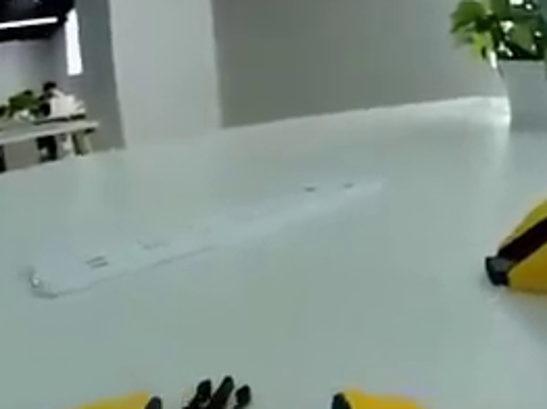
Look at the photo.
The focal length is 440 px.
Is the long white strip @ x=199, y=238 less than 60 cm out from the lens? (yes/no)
Yes.
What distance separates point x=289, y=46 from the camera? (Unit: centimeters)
290.5 cm.
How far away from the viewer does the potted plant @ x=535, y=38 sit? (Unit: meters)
0.629 m.
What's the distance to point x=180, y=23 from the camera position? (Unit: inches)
86.7 in.
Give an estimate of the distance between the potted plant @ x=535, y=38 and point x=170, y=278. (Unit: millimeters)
727 mm.
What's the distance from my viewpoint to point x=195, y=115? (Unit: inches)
90.5 in.
